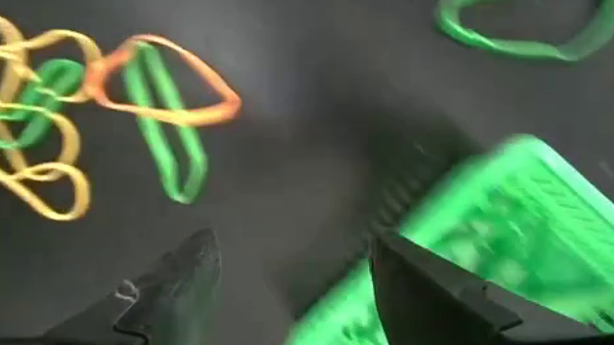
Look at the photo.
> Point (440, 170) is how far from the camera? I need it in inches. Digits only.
8.2
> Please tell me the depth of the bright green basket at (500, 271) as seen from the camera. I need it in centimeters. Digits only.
20.9
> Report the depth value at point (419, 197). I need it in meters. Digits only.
0.211
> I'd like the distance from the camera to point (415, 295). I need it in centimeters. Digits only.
8.3
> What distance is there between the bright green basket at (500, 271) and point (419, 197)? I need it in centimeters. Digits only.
5.0
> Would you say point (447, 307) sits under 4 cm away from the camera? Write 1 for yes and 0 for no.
0
